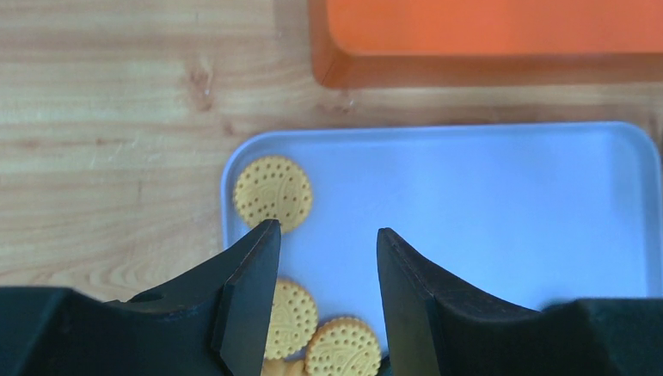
Distance of the spot at pixel (x=533, y=200) from the lens?
(1) 5.9 centimeters
(2) 26.2 centimeters
(3) 12.4 centimeters
(4) 55.4 centimeters
(2)
Is the spot at pixel (x=98, y=9) less than 9 centimeters out from the lens?
(1) Yes
(2) No
(2)
From where this photo was taken, how far away is the spot at pixel (x=548, y=229)?
(1) 15.1 centimeters
(2) 26.4 centimeters
(3) 80.2 centimeters
(4) 46.0 centimeters
(2)
How far is the spot at pixel (x=548, y=229) located from the spot at pixel (x=370, y=179)?
(1) 29.1 centimeters
(2) 13.5 centimeters
(2)
What is the distance between the camera and the spot at pixel (x=370, y=179)?
(1) 14.8 centimeters
(2) 24.3 centimeters
(2)
Please report the distance between the lens and the spot at pixel (x=229, y=336).
(1) 7.9 centimeters
(2) 1.1 centimeters
(3) 4.1 centimeters
(4) 2.1 centimeters
(1)
